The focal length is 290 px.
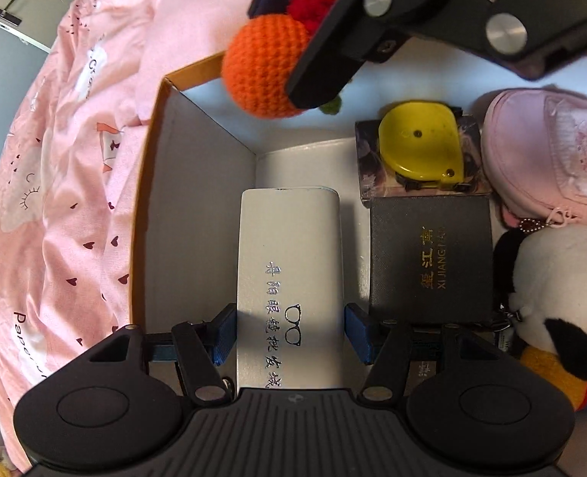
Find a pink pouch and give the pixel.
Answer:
(542, 147)

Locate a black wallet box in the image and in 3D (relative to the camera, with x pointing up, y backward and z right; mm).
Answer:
(432, 258), at (-9, -122, 64)

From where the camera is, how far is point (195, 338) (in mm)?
86

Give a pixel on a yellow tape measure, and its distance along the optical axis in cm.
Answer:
(424, 143), 13.0 cm

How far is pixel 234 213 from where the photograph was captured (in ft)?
0.594

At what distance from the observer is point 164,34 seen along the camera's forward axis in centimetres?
17.9

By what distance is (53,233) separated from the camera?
250 millimetres

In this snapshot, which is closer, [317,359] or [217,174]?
[317,359]

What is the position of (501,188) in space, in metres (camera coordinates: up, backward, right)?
(0.026, -0.114, 0.105)

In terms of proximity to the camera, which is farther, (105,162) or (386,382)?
(105,162)

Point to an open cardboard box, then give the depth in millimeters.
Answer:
[156, 169], 125 millimeters

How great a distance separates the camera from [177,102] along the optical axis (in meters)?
0.135

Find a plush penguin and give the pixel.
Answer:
(553, 293)

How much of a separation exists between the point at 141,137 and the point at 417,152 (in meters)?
0.220

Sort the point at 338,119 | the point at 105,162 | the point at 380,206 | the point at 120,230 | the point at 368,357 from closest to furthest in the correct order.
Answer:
the point at 368,357
the point at 380,206
the point at 338,119
the point at 120,230
the point at 105,162

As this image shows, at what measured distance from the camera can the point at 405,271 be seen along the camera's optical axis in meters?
0.125

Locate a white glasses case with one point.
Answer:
[290, 277]

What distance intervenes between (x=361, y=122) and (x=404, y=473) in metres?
0.167

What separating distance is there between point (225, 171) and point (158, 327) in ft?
0.339

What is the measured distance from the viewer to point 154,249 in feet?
0.404

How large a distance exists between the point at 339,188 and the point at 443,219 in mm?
71

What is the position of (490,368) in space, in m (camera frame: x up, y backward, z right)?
(-0.036, -0.059, 0.055)

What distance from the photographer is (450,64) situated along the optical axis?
0.108 metres
